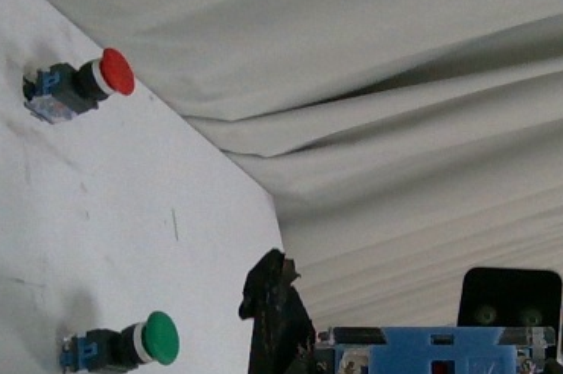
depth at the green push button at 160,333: 421 mm
